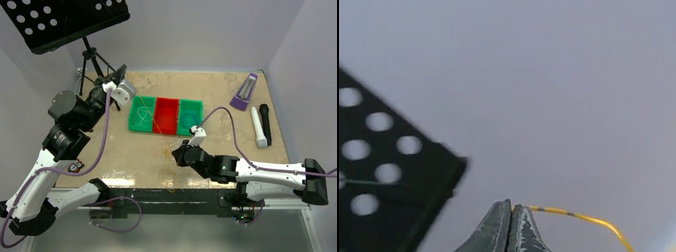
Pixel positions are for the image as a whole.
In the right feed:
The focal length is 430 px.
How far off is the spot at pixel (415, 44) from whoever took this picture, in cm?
Its depth is about 63.6 cm.
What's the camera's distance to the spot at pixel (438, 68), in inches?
25.6 in from the camera.
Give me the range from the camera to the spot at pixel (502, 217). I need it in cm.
The depth is 12.2 cm.
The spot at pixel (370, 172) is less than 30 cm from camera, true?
no
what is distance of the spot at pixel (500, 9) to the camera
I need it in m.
It's about 0.650 m away.
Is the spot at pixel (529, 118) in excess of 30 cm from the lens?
yes
